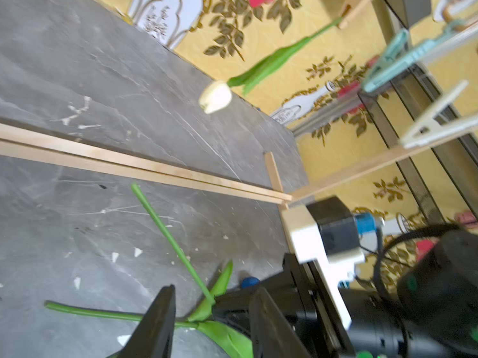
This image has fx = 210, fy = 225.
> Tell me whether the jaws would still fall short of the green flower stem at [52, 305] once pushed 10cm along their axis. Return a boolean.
False
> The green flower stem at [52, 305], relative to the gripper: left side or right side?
left
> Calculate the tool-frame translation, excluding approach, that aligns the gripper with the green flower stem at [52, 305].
Left 14.9cm and down 10.5cm
